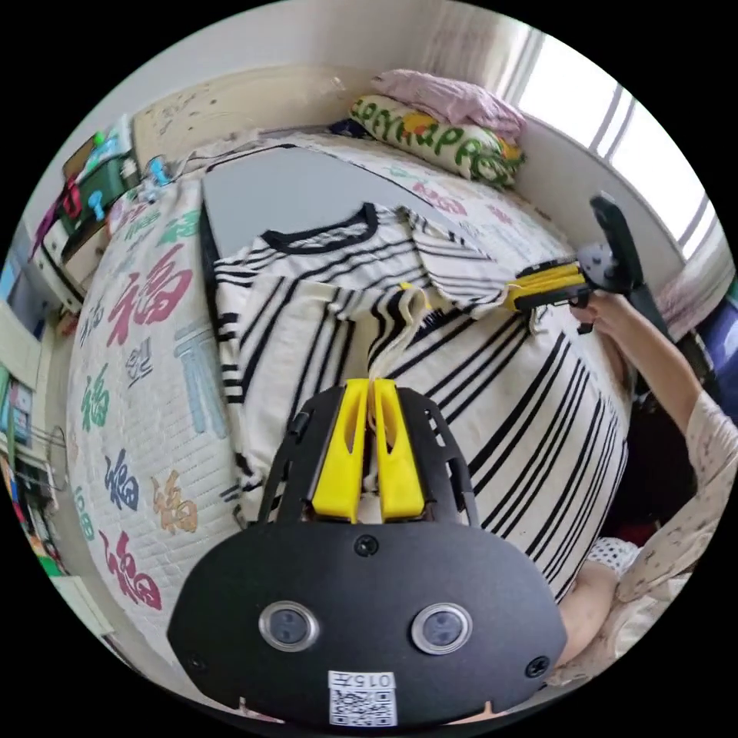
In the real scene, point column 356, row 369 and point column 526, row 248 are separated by 80.9 centimetres, point to point.
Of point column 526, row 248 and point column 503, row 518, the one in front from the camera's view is point column 503, row 518.
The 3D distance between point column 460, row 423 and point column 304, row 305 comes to 27.5 centimetres.
